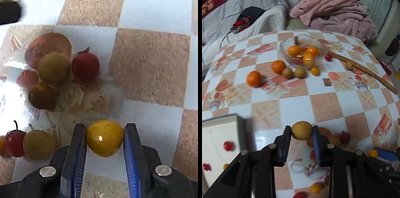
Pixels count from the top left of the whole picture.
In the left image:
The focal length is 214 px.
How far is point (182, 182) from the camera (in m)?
0.067
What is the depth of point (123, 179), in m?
0.147
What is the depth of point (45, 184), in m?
0.069
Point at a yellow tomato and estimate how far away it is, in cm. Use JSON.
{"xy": [104, 137], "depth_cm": 11.5}
